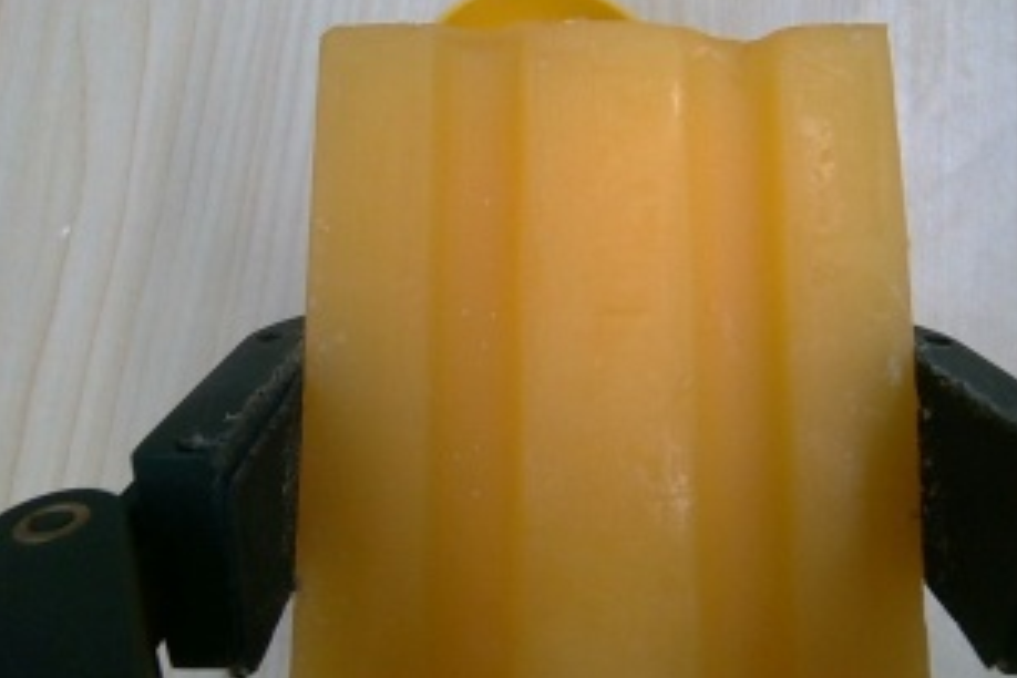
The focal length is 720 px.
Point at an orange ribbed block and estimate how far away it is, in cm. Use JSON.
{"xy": [606, 363], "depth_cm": 7.6}
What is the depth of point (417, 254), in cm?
7.9
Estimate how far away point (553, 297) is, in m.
0.08
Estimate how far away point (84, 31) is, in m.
0.21
